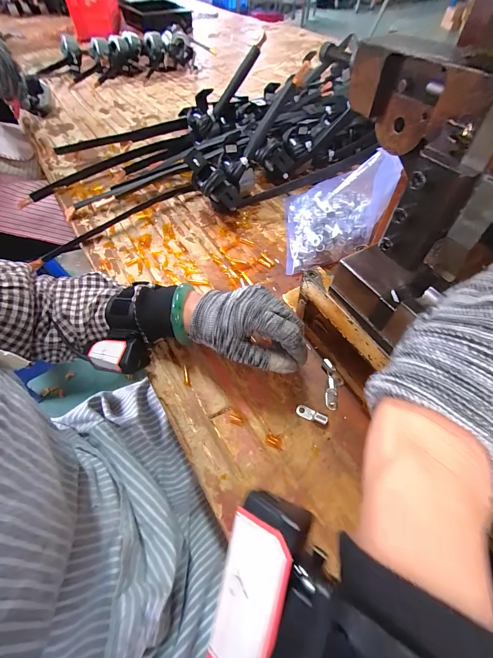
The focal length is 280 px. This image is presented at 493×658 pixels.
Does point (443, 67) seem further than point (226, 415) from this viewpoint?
No

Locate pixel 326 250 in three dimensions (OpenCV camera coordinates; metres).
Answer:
(0.112, -0.110, 0.390)

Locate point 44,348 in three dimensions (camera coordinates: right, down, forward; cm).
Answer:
(-23.9, 2.4, 33.0)

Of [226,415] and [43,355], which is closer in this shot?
[226,415]

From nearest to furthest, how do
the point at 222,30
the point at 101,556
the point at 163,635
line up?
the point at 101,556
the point at 163,635
the point at 222,30

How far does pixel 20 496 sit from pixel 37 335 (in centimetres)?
19.2

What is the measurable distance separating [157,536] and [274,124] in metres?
0.688

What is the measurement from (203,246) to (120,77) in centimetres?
87.6

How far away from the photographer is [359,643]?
71 mm

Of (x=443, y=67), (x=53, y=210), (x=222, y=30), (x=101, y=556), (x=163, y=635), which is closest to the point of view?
(x=443, y=67)

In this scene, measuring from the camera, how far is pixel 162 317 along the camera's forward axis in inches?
11.74

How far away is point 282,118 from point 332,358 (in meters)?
0.504

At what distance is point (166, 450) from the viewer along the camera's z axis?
15.16 inches

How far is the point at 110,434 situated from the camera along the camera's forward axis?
37.8 centimetres

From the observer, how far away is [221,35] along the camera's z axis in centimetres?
130.9

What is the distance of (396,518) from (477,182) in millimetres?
145

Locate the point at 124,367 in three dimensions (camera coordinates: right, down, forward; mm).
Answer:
(-121, 38, 278)

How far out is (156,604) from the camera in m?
0.283

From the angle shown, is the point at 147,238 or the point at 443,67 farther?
the point at 147,238

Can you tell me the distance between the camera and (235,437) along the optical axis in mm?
278

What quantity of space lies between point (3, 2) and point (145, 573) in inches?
109.87

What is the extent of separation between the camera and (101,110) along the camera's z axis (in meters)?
0.771

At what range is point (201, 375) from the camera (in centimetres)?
31.6
